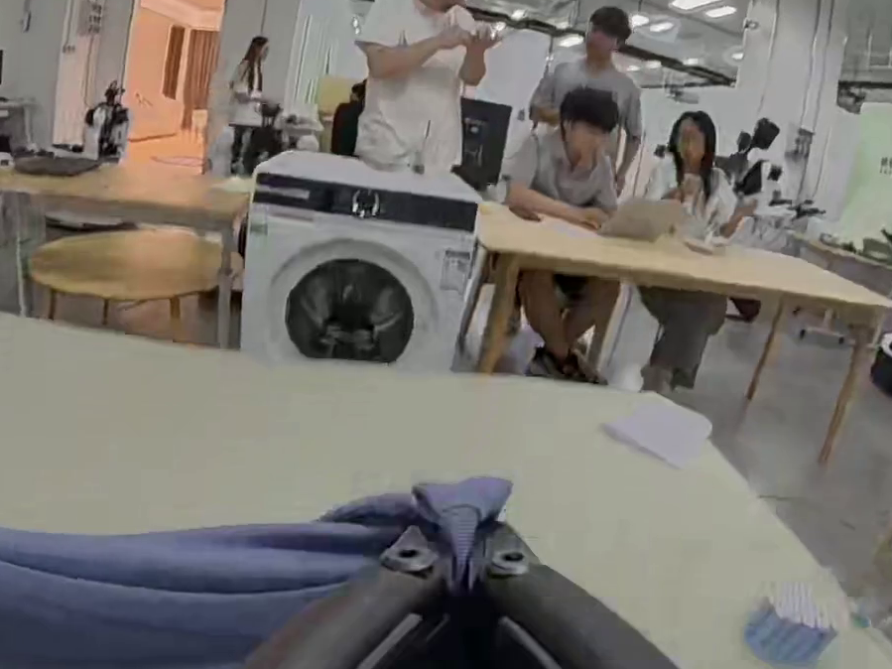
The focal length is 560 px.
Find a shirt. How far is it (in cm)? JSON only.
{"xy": [541, 165], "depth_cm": 221.3}
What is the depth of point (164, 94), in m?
5.69
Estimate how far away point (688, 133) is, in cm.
219.5
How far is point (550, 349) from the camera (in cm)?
227.6
